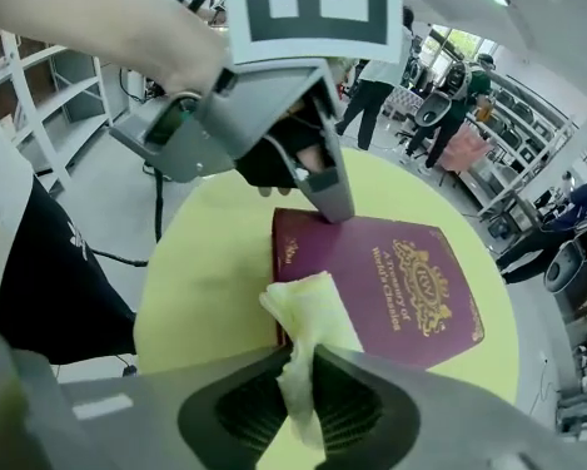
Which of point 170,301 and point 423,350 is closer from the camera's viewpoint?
point 423,350

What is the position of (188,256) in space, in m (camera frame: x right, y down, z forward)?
(-0.108, 0.020, 0.181)

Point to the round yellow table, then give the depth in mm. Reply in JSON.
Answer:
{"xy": [203, 301], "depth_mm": 159}

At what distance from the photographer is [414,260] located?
0.168 meters

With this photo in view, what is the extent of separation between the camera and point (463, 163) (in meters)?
1.895

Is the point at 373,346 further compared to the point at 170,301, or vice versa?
the point at 170,301

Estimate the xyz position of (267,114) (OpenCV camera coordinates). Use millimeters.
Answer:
(-13, -58, 83)

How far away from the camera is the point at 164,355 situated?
126 millimetres

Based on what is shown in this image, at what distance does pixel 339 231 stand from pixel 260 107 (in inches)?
4.65

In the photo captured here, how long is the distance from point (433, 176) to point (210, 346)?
305.5 cm

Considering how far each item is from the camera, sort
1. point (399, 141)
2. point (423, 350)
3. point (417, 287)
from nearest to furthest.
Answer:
point (423, 350)
point (417, 287)
point (399, 141)

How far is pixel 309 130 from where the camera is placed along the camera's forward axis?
10.9 centimetres

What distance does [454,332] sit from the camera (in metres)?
0.130

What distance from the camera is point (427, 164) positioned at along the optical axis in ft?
6.974

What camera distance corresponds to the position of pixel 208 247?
0.190 metres

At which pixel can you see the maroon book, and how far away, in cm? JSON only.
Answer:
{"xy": [391, 282], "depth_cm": 14.7}

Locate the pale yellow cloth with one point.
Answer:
[307, 311]

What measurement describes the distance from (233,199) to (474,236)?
1.616 feet

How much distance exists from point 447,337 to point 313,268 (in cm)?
14.1

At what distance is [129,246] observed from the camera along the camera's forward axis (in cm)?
94.6
